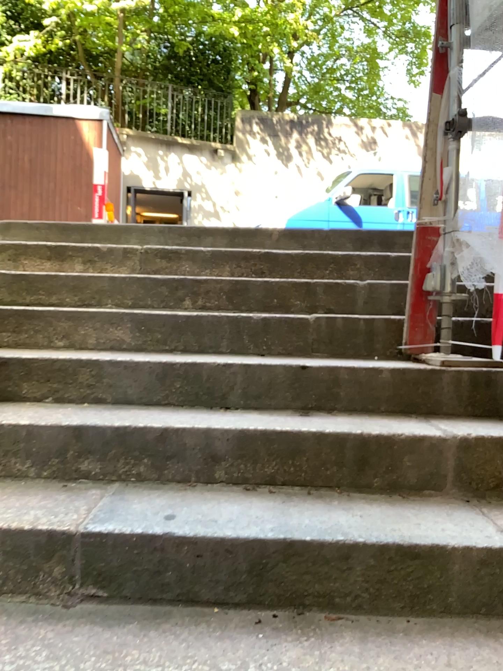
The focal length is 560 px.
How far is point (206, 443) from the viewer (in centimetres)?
165

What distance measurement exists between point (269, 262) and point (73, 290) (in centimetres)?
98

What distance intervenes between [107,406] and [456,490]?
1132mm

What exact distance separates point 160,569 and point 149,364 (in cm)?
82

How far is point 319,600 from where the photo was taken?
1.31 m

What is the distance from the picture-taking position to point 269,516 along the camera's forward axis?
1.42m

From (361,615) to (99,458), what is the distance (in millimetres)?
836

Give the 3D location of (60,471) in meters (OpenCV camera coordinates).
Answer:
(-0.56, 0.40, 1.65)

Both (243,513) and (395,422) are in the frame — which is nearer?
(243,513)

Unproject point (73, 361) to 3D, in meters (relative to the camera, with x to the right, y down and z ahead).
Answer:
(-0.63, 0.10, 1.99)

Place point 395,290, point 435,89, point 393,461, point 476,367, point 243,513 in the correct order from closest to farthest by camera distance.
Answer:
point 243,513
point 393,461
point 476,367
point 435,89
point 395,290

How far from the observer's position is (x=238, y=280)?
2.65 m

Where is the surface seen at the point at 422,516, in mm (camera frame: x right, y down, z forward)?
(437, 472, 1450)

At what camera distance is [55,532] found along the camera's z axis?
1.32 meters

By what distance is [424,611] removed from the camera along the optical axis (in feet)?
4.27

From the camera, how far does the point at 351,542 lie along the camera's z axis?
4.27ft

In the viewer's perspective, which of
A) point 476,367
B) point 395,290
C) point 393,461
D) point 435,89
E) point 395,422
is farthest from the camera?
point 395,290

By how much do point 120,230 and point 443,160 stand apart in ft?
5.39

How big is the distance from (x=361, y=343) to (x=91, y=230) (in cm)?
154

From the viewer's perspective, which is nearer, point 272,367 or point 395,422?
point 395,422

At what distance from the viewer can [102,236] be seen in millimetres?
2902

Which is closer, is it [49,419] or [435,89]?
[49,419]

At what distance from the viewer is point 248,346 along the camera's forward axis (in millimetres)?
2270
